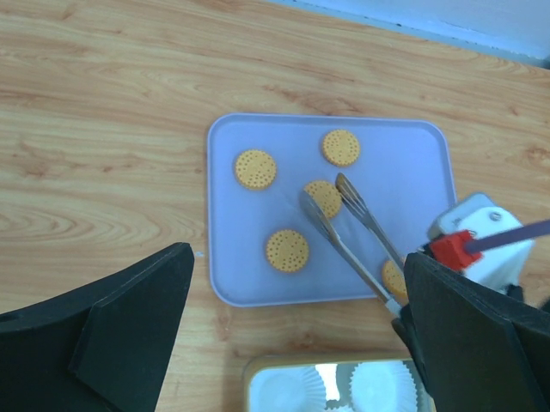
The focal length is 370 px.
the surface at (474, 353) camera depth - 8.5 cm
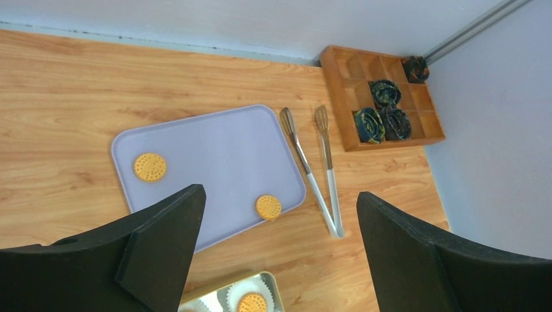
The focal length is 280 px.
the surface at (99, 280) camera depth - 6.5 cm
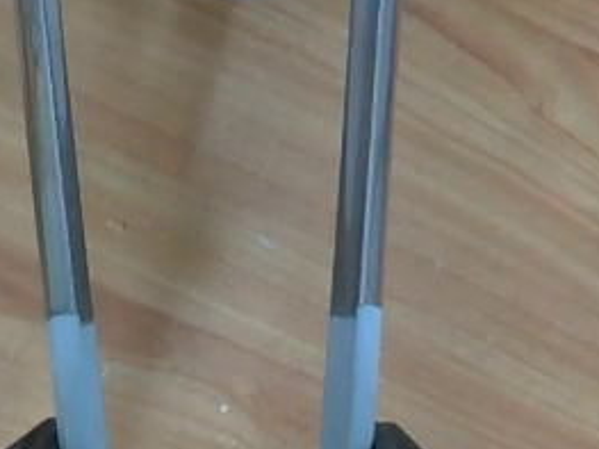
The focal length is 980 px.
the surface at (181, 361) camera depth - 21.8 cm
